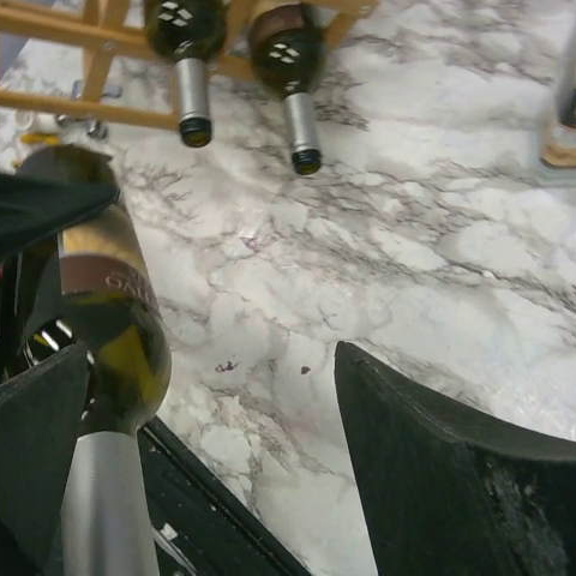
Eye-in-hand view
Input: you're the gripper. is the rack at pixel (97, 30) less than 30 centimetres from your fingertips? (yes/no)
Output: No.
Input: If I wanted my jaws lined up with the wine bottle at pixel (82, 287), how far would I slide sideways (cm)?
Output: 5.3 to the left
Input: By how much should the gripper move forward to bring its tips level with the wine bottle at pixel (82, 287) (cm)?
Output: 4.4
